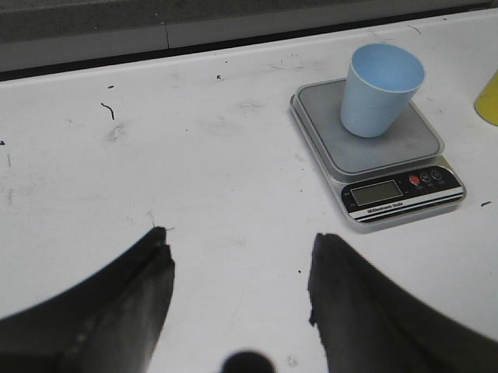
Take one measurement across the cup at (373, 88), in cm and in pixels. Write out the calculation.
Real span ≈ 6.9 cm
Endpoints: (347, 75), (406, 105)
Span in the image = √((406 - 347)² + (105 - 75)²) = 66 px
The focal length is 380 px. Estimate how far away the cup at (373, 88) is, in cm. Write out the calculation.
Distance from the camera = focal length × real span / span in the image = 380 × 6.9 / 66 = 39.7 cm
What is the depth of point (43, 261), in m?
0.37
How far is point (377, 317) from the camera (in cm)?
7.9
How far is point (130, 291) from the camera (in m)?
0.08
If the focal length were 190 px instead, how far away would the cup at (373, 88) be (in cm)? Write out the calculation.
Distance from the camera = focal length × real span / span in the image = 190 × 6.9 / 66 = 19.9 cm
